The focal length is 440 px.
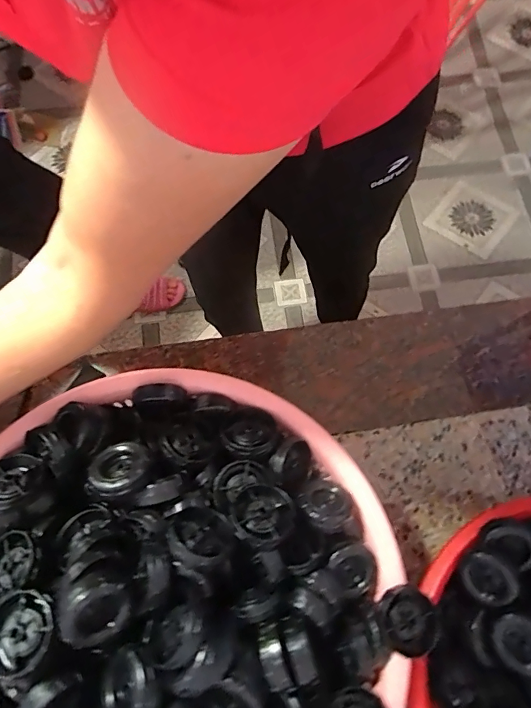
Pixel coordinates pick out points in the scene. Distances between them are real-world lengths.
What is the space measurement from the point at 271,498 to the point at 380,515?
9.9 cm

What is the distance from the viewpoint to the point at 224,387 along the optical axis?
1.305 feet

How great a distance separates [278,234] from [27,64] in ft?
3.570

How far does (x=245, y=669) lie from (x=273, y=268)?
1092 mm

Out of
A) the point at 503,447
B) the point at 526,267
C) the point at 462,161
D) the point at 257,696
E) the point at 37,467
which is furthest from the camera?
the point at 462,161

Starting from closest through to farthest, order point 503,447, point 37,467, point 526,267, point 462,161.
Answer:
1. point 37,467
2. point 503,447
3. point 526,267
4. point 462,161

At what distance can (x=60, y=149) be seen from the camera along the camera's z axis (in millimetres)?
1427

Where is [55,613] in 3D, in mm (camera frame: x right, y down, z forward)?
(-136, 168, 285)

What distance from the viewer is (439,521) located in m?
0.502

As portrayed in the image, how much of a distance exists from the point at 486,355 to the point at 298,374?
243 mm

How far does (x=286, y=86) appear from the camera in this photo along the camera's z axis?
133 mm

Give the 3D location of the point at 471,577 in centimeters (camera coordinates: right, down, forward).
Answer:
(17.6, 19.1, 37.7)

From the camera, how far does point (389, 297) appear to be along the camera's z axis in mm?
1309

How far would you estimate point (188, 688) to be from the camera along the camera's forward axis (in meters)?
0.280

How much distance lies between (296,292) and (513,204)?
75.8cm

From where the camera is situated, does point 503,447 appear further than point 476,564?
Yes

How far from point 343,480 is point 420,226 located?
1169 millimetres

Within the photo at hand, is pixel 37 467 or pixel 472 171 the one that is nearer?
pixel 37 467

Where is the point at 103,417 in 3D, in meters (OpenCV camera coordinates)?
(-0.137, 0.054, 0.375)

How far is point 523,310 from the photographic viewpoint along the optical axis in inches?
22.65

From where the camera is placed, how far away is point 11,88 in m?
1.444

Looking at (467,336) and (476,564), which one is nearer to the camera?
(476,564)

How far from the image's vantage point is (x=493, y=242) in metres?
1.358
